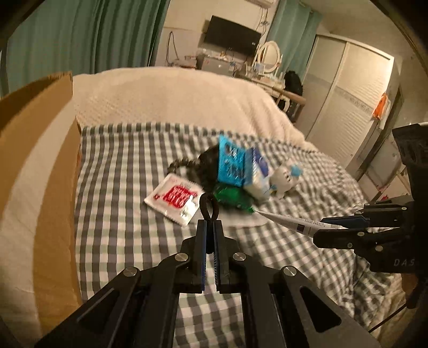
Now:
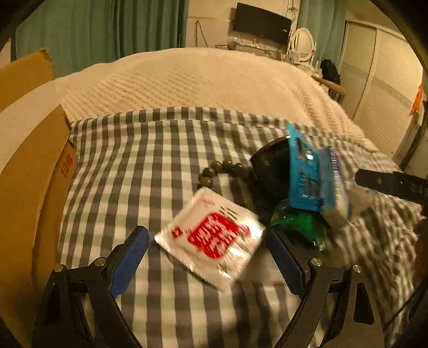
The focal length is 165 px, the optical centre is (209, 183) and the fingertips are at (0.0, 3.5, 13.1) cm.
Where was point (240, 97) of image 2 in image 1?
[199, 113]
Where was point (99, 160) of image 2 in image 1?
[99, 157]
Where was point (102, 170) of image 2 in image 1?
[104, 164]
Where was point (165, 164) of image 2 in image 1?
[146, 160]
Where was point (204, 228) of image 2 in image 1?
[172, 193]
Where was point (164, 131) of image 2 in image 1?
[144, 139]
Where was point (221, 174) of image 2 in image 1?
[181, 167]
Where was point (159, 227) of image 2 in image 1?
[146, 195]
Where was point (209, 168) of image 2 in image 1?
[173, 163]
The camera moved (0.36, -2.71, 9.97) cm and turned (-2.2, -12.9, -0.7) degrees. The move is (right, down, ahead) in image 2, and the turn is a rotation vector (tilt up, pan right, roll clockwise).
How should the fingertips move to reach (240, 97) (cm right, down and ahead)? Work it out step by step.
Match in image 1: (199, 113)
Lens distortion: too large to triangulate
Estimated depth: about 26.0 cm
Right of the camera: about 5.5 cm
Down from the camera: about -15.2 cm
From the fingertips = (right, down, depth) - fingertips = (5.5, -15.2, 26.0) - (0.0, 3.5, 13.1) = (5.5, -18.7, 12.9) cm
Between the fingers? no
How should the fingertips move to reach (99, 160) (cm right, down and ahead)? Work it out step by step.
Match in image 1: (99, 157)
Lens distortion: too large to triangulate
Estimated depth: about 15.8 cm
Right of the camera: about -12.5 cm
Down from the camera: about -2.7 cm
From the fingertips = (right, down, depth) - fingertips = (-12.5, -2.7, 15.8) - (0.0, 3.5, 13.1) = (-12.5, -6.2, 2.7) cm
Between the fingers? no
